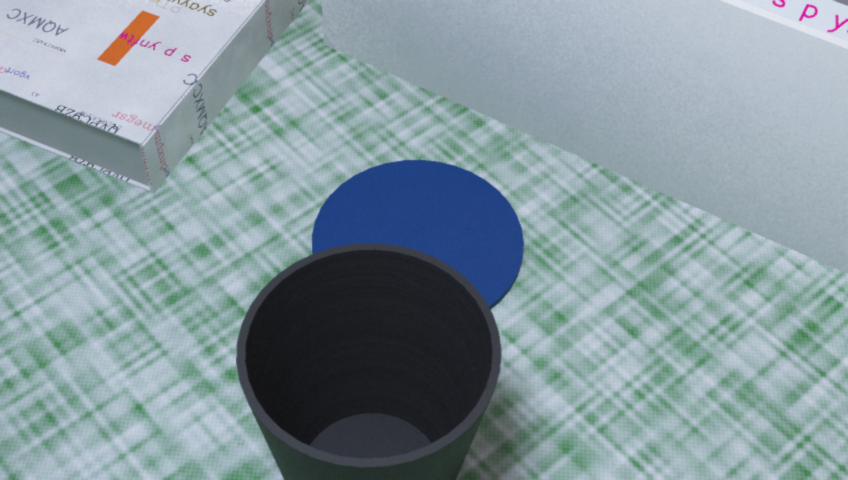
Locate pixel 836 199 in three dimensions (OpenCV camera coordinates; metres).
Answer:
(0.179, -0.018, 0.525)

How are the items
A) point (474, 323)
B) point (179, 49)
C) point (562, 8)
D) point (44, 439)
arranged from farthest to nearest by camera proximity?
point (179, 49) → point (562, 8) → point (44, 439) → point (474, 323)

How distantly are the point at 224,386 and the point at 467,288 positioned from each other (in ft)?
0.451

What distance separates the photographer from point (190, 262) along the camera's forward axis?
546mm

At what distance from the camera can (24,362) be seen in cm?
51.1

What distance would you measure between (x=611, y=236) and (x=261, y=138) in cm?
17.6

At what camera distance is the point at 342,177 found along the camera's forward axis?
579 millimetres

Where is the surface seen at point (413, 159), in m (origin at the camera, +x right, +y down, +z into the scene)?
(-0.005, -0.039, 0.588)

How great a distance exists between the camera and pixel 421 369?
46.8cm

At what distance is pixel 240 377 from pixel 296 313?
0.047 meters

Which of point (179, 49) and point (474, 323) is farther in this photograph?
point (179, 49)

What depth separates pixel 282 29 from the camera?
2.092 ft

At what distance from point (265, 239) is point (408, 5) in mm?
132

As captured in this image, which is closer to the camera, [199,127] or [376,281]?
[376,281]

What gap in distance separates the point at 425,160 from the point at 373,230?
0.050m

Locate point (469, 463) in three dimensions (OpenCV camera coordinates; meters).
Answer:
(0.018, 0.090, 0.488)

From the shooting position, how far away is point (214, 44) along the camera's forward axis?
0.584 meters

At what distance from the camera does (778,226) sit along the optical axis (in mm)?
554

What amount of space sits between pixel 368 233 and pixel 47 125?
161mm

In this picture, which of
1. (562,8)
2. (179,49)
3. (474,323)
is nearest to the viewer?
(474,323)

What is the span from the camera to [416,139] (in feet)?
1.955

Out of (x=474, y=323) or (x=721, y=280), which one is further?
(x=721, y=280)

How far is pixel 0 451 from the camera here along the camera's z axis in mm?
485
